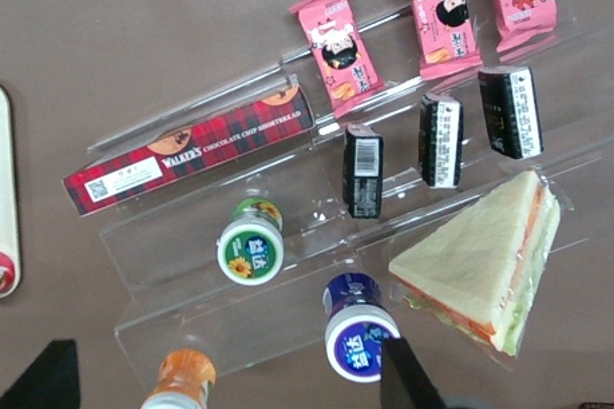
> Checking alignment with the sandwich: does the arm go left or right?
right
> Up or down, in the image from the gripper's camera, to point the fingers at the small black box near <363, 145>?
up
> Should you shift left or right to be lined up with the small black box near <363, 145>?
right
